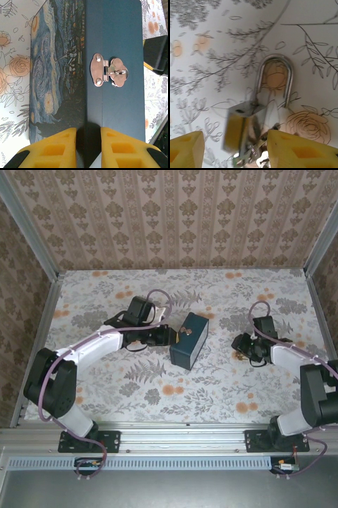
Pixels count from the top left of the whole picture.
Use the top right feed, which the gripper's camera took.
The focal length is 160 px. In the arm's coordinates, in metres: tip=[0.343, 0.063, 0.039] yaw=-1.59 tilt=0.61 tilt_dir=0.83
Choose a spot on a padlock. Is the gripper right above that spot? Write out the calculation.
Padlock: at (242, 130)
Spot straight below the gripper: (237, 136)
Error right in the image ≈ 0.003 m
Error up in the image ≈ 0.004 m
Image right, in the arm's axes = (cos(yaw), sin(yaw)) = (cos(-1.59), sin(-1.59)) = (-0.019, -1.000)
Image up, in the arm's axes = (-sin(yaw), cos(yaw)) = (1.000, -0.019)
Move = error right × image right + error up × image up = 0.003 × (-0.019, -1.000) + 0.004 × (1.000, -0.019) = (0.004, -0.003) m
New position = tip + move = (0.343, 0.063) + (0.004, -0.003) = (0.347, 0.060) m
Distance to move = √(0.004² + (-0.003)²) = 0.005 m
Lined up (within 0.02 m)? 0.005 < 0.02, so yes
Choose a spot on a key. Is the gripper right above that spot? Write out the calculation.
Key: at (251, 161)
Spot straight below the gripper: (237, 136)
Error right in the image ≈ -0.001 m
Error up in the image ≈ -0.029 m
Image right, in the arm's axes = (cos(yaw), sin(yaw)) = (cos(-1.59), sin(-1.59)) = (-0.019, -1.000)
Image up, in the arm's axes = (-sin(yaw), cos(yaw)) = (1.000, -0.019)
Move = error right × image right + error up × image up = -0.001 × (-0.019, -1.000) + (-0.029) × (1.000, -0.019) = (-0.029, 0.002) m
New position = tip + move = (0.343, 0.063) + (-0.029, 0.002) = (0.314, 0.065) m
Distance to move = √((-0.029)² + 0.002²) = 0.029 m
Lined up (within 0.02 m)? 0.029 ≥ 0.02, so no
